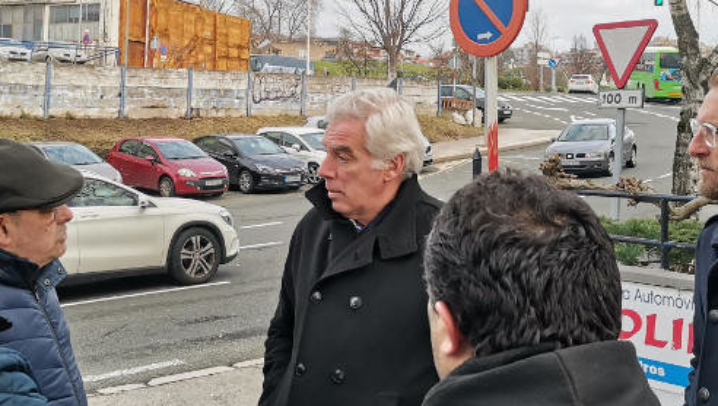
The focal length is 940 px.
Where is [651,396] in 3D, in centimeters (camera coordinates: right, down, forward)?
(40, 27, 133)

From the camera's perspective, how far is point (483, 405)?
1238 mm

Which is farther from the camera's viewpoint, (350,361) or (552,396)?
(350,361)

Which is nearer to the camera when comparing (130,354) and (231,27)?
(130,354)

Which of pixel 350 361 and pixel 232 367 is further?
pixel 232 367

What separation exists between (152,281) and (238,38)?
40.4 meters

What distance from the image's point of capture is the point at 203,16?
4869 centimetres

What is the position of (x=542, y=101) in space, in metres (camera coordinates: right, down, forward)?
(11.27, -6.28, 59.16)

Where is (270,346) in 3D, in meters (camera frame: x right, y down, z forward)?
(-0.30, 0.49, 3.22)

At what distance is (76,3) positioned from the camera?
49860mm

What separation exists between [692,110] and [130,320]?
6.85m

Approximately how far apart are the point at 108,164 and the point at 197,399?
15675 mm

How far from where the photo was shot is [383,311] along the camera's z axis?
269cm

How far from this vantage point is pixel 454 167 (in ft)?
98.7

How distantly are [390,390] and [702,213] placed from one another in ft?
33.3

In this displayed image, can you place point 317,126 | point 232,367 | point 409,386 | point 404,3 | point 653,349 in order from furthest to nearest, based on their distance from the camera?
point 404,3 → point 317,126 → point 232,367 → point 653,349 → point 409,386

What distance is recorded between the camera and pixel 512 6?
18.9 feet

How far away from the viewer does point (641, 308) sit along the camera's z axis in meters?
5.26

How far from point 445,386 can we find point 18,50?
1559 inches

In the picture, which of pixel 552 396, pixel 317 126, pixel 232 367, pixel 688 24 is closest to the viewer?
pixel 552 396

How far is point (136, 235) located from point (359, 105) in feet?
30.5

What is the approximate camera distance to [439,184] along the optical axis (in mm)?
24903

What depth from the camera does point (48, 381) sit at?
2.44m
